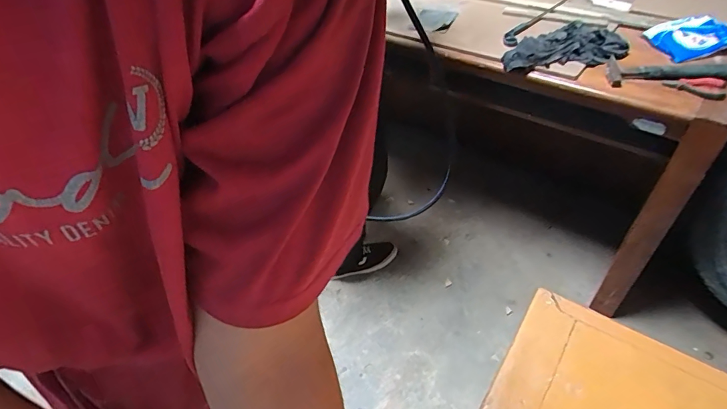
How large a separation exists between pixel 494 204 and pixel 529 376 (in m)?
1.222

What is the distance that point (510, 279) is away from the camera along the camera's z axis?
147.1cm

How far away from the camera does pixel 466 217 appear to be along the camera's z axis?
1.666m

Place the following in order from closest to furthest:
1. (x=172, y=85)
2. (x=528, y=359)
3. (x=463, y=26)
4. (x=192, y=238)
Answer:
(x=172, y=85), (x=192, y=238), (x=528, y=359), (x=463, y=26)

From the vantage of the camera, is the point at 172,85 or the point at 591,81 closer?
the point at 172,85

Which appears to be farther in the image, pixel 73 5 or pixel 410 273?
pixel 410 273

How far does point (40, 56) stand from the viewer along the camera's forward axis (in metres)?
0.153

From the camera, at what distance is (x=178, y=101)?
188 millimetres

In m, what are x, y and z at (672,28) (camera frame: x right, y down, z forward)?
(0.684, -0.390, 0.944)

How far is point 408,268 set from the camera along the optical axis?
1.545 metres

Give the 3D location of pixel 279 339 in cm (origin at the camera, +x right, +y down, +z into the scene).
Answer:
(-5.6, 9.1, 28.7)

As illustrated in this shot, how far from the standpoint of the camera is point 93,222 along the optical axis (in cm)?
22.3

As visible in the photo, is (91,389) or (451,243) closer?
(91,389)

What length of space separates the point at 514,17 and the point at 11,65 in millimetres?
1266

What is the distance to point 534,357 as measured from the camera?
0.500 metres

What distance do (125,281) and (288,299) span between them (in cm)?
11.4

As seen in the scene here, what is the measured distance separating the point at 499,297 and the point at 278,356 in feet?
4.250

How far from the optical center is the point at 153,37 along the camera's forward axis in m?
0.166

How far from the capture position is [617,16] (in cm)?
109.7

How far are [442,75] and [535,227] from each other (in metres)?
0.682

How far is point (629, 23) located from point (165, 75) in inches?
53.96

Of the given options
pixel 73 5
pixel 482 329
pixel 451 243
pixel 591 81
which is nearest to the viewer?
pixel 73 5

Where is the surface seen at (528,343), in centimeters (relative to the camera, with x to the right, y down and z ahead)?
(19.9, 16.7, 51.3)
